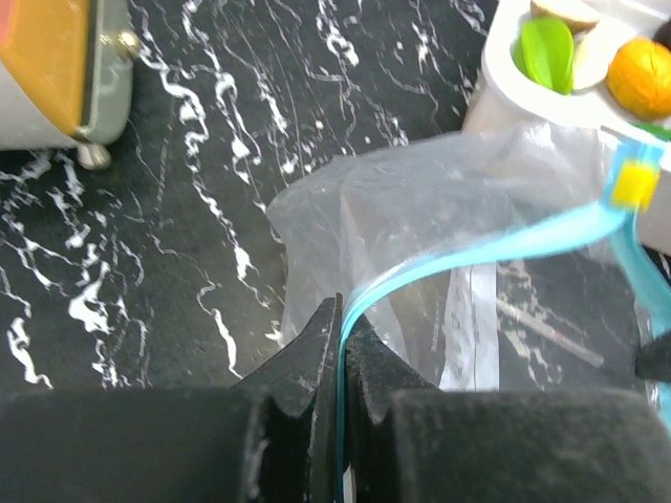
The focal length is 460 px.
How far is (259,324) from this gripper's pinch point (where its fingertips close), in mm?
235

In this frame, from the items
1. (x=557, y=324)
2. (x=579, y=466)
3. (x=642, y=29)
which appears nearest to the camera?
(x=579, y=466)

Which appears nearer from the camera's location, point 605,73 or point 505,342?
point 505,342

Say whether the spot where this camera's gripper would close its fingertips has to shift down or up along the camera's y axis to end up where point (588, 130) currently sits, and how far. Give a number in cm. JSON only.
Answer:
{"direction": "up", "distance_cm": 9.9}

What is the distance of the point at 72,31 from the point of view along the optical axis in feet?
1.006

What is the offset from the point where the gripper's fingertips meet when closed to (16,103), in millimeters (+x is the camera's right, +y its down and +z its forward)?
(-186, -106, 115)

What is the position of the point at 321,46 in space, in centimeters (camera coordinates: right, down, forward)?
(-1.4, -21.2, 47.0)

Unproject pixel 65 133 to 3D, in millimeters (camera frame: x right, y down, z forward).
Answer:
(-179, -78, 305)

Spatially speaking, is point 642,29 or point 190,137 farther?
point 642,29

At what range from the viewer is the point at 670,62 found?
44.3 cm

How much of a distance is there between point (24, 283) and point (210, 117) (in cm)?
20.9

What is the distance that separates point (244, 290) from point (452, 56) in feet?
1.093

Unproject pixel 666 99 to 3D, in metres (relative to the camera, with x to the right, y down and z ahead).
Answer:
(0.335, -0.155, 0.446)

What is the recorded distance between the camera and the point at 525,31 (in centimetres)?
45.5

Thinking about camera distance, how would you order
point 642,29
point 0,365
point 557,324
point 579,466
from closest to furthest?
1. point 579,466
2. point 0,365
3. point 557,324
4. point 642,29

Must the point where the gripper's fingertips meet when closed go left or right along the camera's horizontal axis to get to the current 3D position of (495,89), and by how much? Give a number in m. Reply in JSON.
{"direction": "right", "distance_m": 0.105}

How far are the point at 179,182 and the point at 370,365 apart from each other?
13.85 inches

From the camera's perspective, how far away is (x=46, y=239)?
375 millimetres

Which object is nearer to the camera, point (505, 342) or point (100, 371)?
point (100, 371)

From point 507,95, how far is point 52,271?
0.368 metres

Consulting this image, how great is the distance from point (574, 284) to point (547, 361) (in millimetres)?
78

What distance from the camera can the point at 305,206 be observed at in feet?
1.318

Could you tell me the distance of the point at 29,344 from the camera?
0.348 m

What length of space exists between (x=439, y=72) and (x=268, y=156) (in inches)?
8.13

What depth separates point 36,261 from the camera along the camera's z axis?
369 millimetres

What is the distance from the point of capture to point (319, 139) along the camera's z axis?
17.07 inches

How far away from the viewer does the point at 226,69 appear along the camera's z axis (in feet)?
1.470
